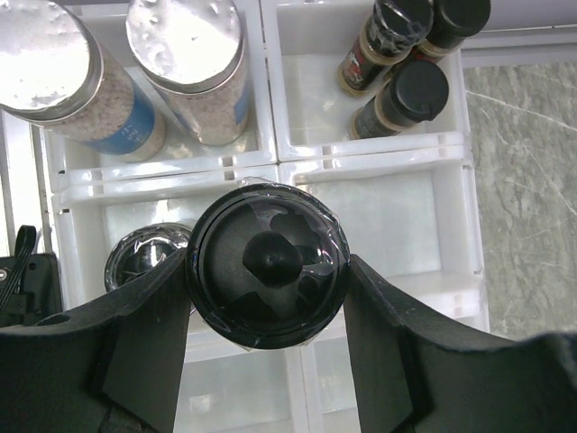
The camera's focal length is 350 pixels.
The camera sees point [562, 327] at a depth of 362 millimeters.
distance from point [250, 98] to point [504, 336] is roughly 338 millimeters
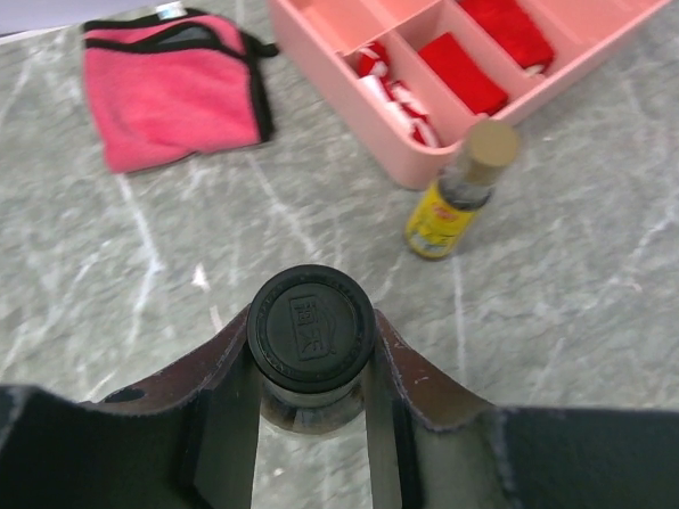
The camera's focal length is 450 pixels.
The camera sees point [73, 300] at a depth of 354 millimeters.
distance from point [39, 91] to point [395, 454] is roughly 479 millimeters
